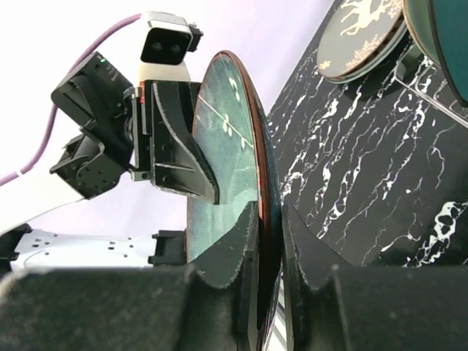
would 30 cm of forward travel leave the gripper short of the racked dark teal plate @ (x=449, y=31)
Reply YES or NO.
NO

Looking at the gripper, is the racked dark teal plate @ (x=449, y=31) off to its left or its right?
right

